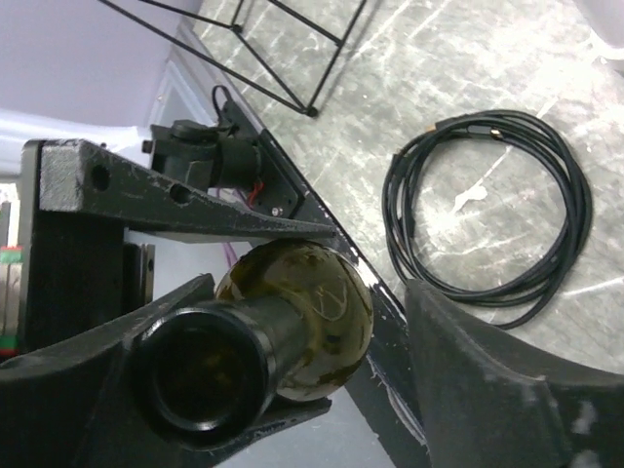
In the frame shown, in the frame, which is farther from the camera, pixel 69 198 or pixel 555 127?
pixel 555 127

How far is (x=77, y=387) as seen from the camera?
7.0 centimetres

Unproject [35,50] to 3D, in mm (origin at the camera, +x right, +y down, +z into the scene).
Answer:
(-380, -253, 586)

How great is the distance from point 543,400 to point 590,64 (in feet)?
1.03

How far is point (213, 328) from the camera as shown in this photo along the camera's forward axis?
0.10 metres

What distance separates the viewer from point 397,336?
16.18 inches

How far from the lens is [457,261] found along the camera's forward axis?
363 millimetres

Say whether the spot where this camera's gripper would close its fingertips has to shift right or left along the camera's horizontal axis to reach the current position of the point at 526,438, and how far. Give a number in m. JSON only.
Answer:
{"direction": "right", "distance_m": 0.032}

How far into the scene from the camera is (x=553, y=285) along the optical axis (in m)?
0.30

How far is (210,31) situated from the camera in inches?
24.26

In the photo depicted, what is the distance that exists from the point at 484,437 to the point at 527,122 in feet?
0.95

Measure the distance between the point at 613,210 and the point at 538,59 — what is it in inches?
4.81

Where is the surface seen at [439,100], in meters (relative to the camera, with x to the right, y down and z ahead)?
(0.112, -0.117, 0.366)

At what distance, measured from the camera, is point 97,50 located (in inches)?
24.82

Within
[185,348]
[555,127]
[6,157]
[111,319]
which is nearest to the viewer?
[185,348]

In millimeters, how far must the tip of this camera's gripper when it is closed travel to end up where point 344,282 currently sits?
33

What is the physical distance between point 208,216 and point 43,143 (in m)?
0.06

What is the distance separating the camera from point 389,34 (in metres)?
0.40

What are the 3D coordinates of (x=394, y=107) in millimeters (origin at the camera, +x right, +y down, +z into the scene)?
(79, -120, 399)

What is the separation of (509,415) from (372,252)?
1.200 ft

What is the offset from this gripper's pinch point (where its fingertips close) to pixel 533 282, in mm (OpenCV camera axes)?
(169, 19, 164)

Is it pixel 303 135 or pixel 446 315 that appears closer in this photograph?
pixel 446 315

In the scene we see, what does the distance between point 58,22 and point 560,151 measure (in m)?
0.64

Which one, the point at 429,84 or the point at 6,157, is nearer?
the point at 429,84

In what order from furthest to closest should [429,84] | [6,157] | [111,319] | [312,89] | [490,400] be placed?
[312,89]
[6,157]
[429,84]
[111,319]
[490,400]

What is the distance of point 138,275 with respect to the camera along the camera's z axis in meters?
0.19

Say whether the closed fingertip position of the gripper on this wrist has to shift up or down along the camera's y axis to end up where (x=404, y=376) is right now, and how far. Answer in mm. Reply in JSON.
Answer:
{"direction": "down", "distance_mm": 121}
